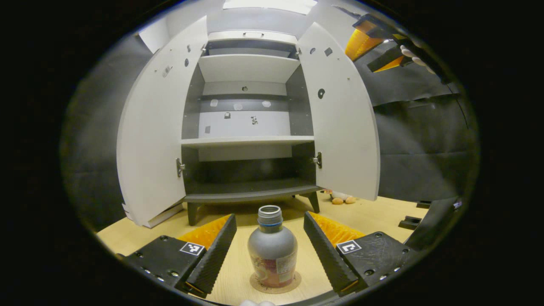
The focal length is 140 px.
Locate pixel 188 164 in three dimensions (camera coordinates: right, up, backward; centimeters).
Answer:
(-28.7, -3.9, -40.3)

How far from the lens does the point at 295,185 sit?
19.18 inches

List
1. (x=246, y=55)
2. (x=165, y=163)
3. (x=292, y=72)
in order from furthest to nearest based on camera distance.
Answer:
(x=292, y=72), (x=246, y=55), (x=165, y=163)

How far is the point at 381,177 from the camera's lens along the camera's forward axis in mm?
883

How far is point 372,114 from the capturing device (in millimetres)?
220

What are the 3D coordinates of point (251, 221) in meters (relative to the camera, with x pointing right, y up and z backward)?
(-0.075, -0.286, -0.451)

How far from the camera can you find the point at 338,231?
90mm

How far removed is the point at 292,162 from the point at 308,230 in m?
0.576

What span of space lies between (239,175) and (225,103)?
0.423 metres

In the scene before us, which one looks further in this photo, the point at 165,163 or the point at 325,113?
the point at 325,113

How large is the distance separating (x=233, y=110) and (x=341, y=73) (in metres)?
0.540

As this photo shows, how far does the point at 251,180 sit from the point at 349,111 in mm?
536

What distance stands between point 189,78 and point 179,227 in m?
0.593

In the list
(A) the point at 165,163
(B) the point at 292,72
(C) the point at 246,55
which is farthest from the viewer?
(B) the point at 292,72

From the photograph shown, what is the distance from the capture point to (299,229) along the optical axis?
38.6 cm

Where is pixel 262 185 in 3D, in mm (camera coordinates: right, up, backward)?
(-35, -140, -530)

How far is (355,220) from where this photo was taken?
358mm

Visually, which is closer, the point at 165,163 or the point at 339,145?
the point at 165,163

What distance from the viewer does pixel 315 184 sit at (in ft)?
1.550

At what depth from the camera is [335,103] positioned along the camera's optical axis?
335 millimetres

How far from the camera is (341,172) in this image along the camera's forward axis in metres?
0.337

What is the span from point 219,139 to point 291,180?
14.62 inches

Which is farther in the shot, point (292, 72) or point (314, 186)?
point (292, 72)
